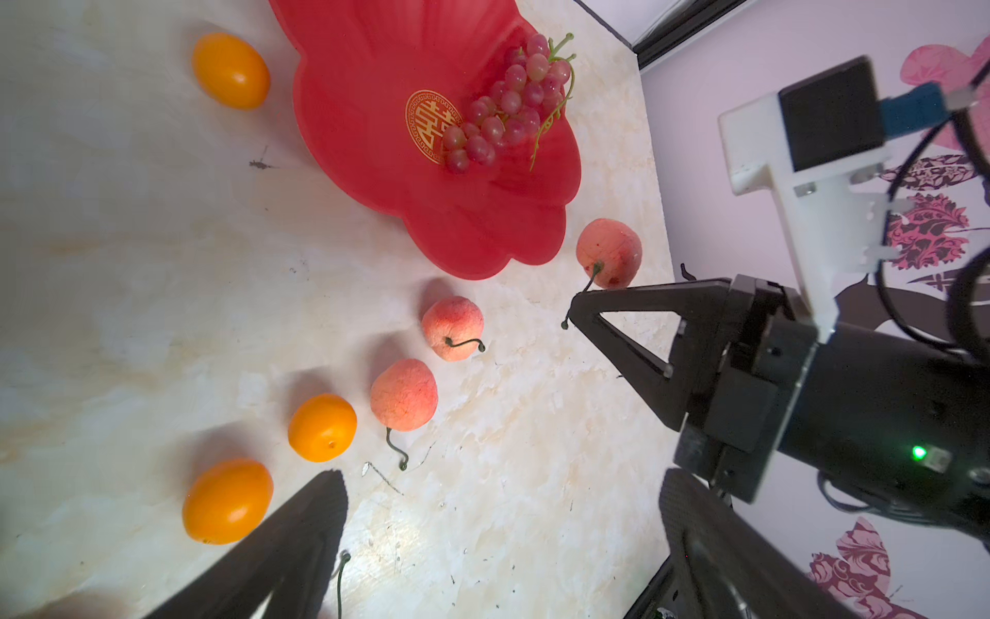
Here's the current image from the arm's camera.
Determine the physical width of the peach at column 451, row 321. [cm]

The peach at column 451, row 321: about 4.1cm.

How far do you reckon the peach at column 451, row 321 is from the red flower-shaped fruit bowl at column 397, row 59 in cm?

roughly 19.6cm

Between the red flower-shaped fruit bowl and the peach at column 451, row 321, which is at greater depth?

The red flower-shaped fruit bowl is more distant.

